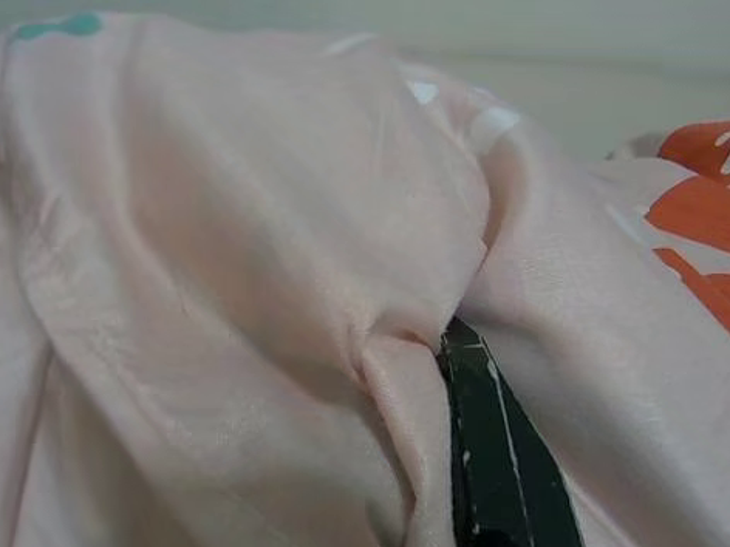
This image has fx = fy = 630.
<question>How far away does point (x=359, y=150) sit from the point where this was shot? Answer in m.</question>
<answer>0.114 metres.</answer>
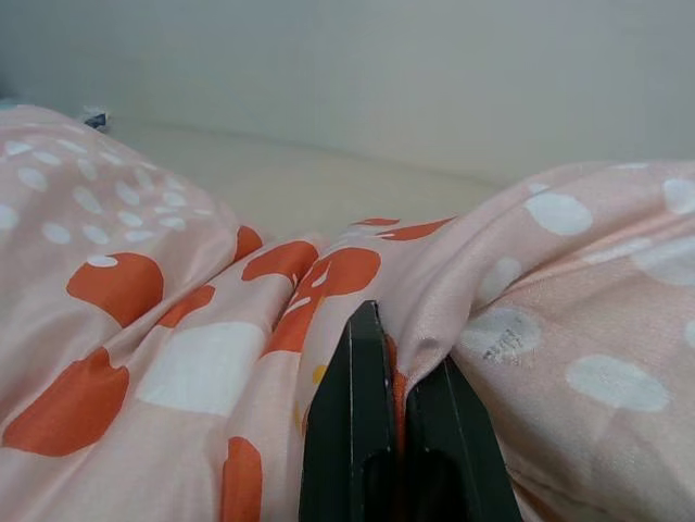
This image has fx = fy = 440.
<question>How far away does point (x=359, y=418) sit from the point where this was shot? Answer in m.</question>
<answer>0.069 metres.</answer>
